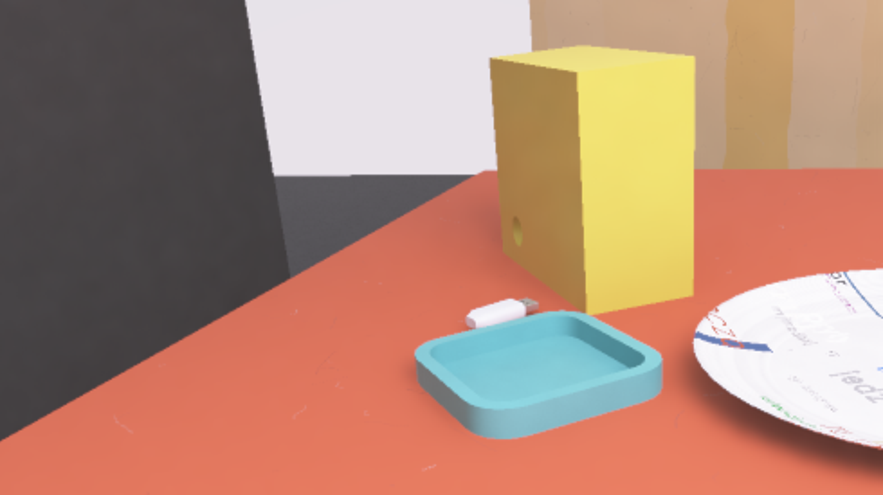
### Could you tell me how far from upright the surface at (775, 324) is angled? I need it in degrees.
71

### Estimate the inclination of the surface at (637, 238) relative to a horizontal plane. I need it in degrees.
90

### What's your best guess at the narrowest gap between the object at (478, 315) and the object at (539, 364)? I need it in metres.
0.03

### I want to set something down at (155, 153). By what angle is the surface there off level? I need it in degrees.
90

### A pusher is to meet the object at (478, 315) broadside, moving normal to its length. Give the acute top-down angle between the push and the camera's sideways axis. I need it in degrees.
60

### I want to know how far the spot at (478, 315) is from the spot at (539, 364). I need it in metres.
0.07

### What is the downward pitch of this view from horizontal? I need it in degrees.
16

